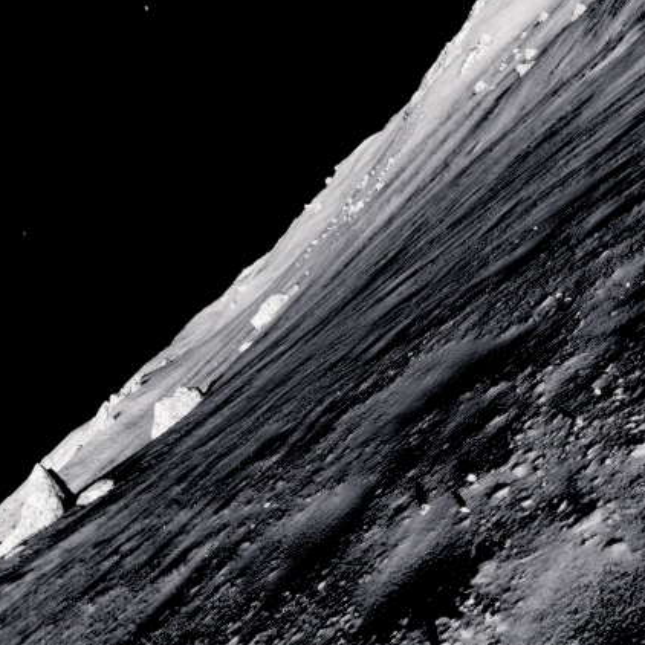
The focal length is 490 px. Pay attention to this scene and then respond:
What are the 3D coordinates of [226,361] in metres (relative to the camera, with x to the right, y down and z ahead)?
(-13.76, 5.48, 69.41)

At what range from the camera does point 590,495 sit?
200 cm

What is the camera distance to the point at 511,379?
3332mm

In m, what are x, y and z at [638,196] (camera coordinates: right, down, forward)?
(2.99, -1.21, 4.76)

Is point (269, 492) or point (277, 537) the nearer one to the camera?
point (277, 537)

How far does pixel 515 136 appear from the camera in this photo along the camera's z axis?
24008 millimetres

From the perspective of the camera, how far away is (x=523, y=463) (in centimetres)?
247

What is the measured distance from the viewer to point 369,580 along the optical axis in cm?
257

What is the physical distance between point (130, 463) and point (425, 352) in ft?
65.5

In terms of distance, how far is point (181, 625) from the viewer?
384cm

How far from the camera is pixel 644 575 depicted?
158 centimetres

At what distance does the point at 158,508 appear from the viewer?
9.22 m

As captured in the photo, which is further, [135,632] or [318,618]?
[135,632]

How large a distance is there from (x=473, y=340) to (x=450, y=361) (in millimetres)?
295

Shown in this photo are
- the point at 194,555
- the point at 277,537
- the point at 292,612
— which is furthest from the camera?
the point at 194,555

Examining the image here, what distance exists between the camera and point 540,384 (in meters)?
3.01

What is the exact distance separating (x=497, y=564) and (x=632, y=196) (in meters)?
4.30

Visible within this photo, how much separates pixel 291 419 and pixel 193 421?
53.5 ft

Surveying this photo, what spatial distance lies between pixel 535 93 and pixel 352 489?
38035 mm

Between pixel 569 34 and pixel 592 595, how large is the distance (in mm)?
45803

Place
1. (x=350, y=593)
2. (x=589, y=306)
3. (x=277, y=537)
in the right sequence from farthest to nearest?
(x=277, y=537) > (x=589, y=306) > (x=350, y=593)

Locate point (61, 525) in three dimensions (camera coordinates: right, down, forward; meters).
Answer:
(-9.23, 7.13, 17.03)

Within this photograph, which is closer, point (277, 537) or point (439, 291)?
point (277, 537)
